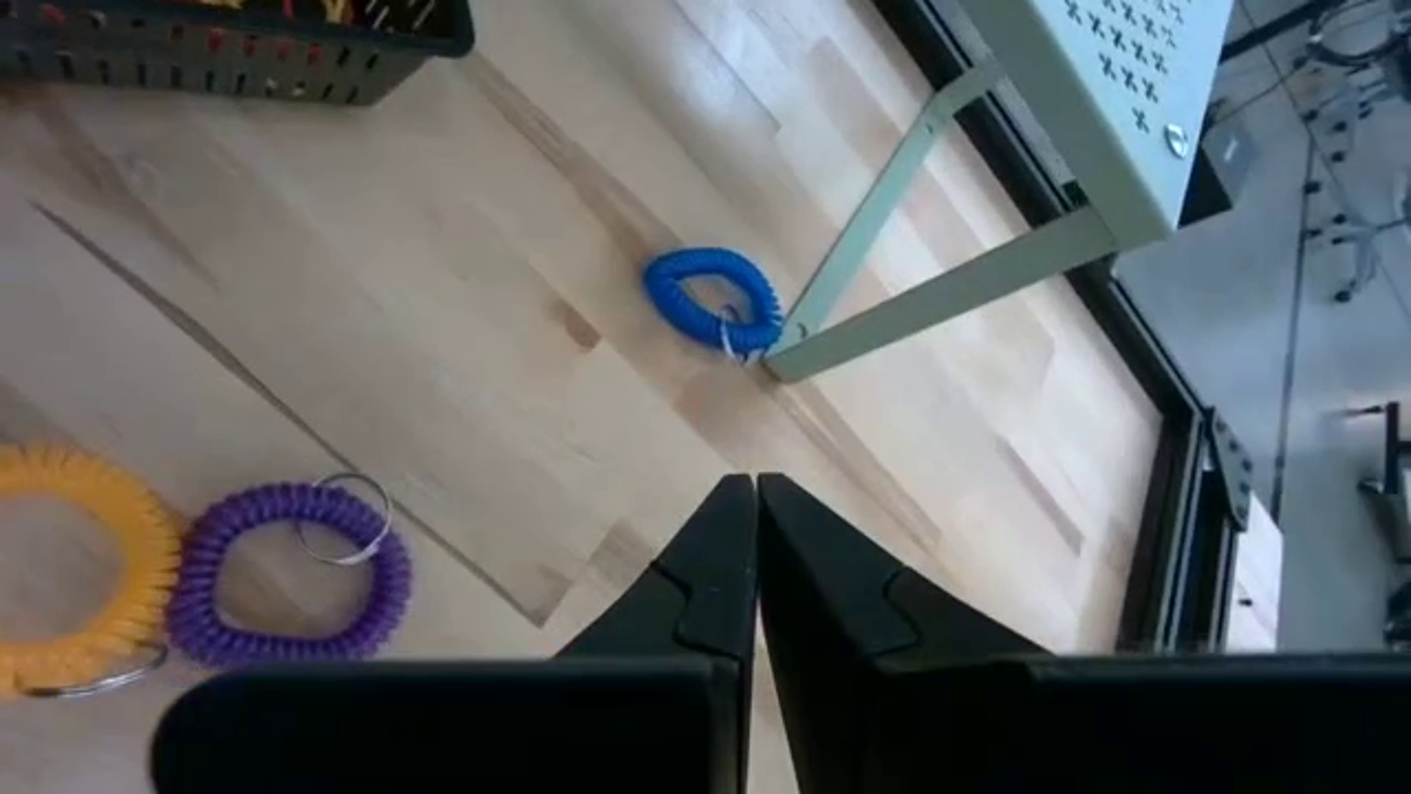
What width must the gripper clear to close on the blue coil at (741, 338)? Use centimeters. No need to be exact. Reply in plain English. To grasp the blue coil at (741, 338), the gripper must open about 5 centimeters.
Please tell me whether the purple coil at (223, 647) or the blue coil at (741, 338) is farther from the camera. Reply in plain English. Of the purple coil at (223, 647) and the blue coil at (741, 338), the more distant from the viewpoint is the blue coil.
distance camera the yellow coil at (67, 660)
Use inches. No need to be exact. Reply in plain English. The yellow coil at (67, 660) appears at a camera distance of 6 inches.
